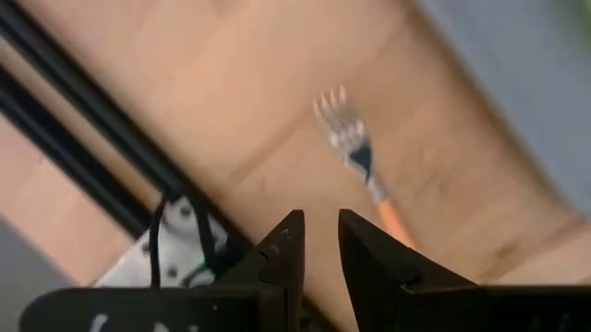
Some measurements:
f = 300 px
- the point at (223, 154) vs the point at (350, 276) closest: The point at (350, 276)
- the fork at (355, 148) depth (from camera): 242 millimetres
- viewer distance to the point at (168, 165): 257 millimetres
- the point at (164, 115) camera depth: 255 millimetres
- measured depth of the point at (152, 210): 275 millimetres
